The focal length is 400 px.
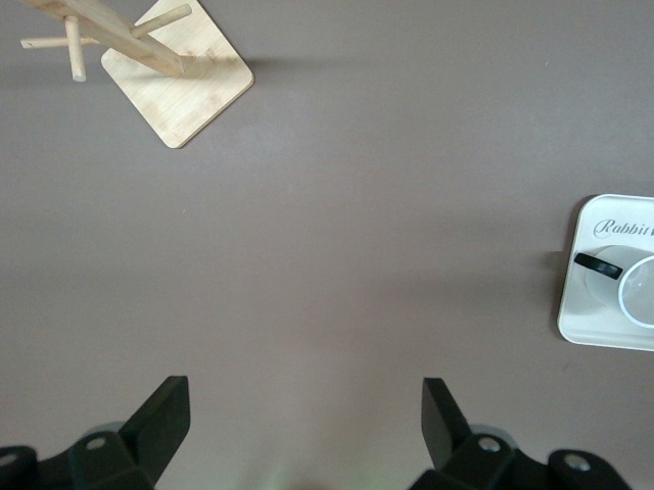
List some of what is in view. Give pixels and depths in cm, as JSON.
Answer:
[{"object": "tray", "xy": [582, 328], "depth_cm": 57.9}]

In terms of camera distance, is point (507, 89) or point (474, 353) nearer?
point (507, 89)

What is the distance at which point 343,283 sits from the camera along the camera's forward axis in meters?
0.60

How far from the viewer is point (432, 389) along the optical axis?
13.9 cm

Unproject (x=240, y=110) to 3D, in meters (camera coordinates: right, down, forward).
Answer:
(-0.127, -0.197, 0.561)

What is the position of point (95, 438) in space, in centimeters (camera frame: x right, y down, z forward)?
(-6.3, 5.1, 10.5)

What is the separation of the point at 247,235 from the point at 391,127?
261mm

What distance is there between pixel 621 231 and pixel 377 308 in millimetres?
363

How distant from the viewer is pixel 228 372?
2.102 ft

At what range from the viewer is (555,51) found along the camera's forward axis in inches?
20.45

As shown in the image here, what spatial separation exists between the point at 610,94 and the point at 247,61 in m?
0.49

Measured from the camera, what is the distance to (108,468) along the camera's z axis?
0.301 feet

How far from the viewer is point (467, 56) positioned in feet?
1.73

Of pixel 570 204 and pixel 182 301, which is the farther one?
pixel 182 301

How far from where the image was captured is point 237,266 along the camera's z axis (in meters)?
0.61

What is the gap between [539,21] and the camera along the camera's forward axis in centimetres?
51.4

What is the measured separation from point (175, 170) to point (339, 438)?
1.634ft
